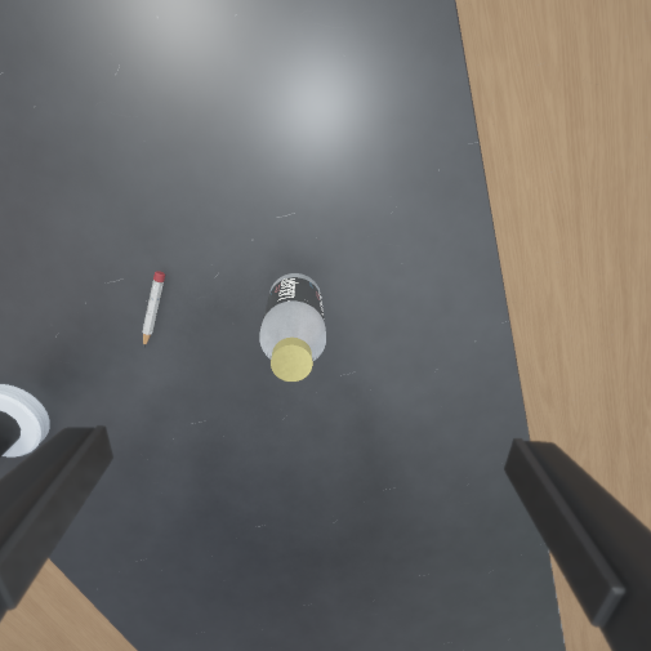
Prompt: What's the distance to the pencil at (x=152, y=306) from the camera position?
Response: approx. 39.8 cm

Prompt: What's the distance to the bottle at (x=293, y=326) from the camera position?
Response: approx. 29.9 cm

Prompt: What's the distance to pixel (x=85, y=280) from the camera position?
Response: approx. 39.4 cm

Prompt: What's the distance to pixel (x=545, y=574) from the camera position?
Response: approx. 60.8 cm

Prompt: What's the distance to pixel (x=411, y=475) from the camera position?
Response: approx. 51.7 cm

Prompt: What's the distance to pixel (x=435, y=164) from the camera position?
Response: approx. 37.0 cm

